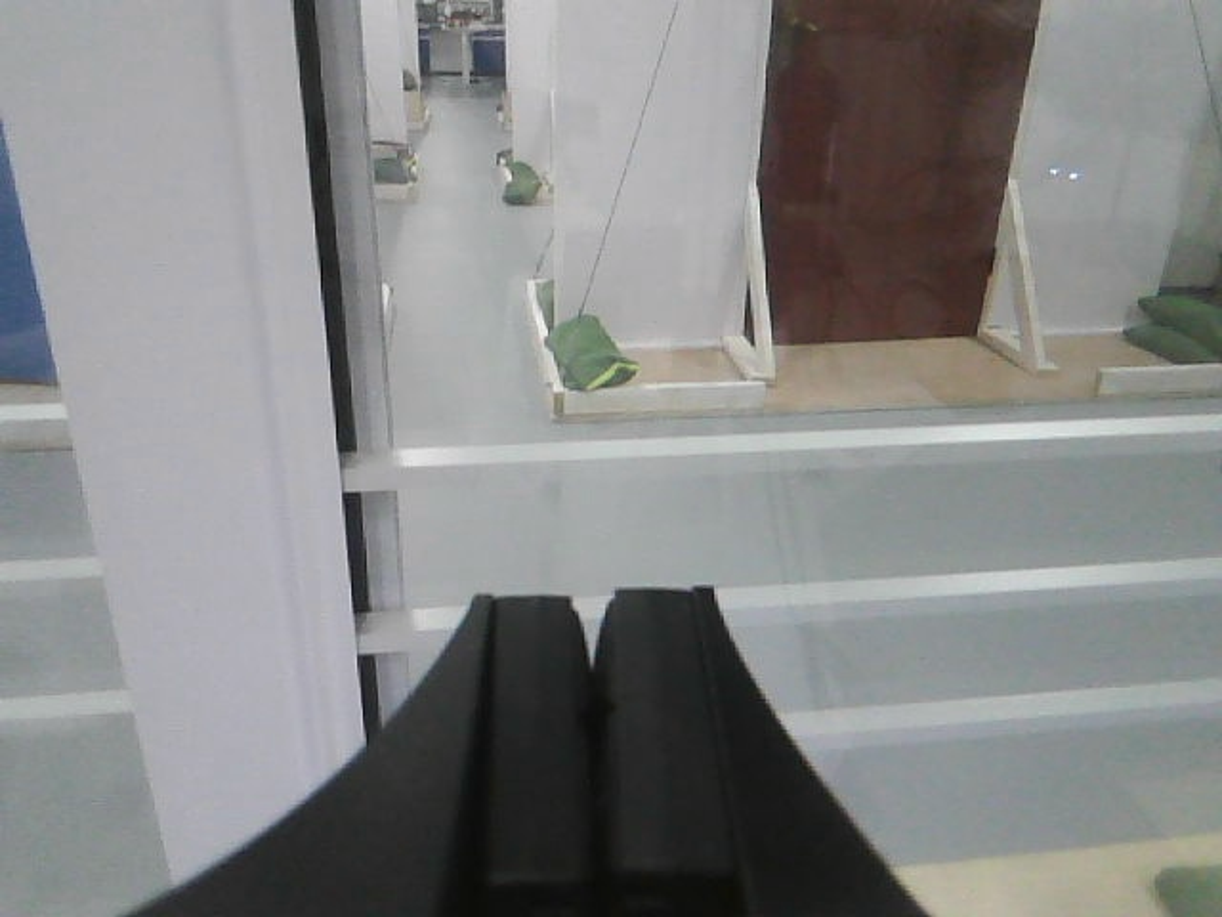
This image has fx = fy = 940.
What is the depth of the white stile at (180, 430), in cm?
28.3
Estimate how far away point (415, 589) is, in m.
0.340
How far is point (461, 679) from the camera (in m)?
0.096
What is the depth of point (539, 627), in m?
0.106
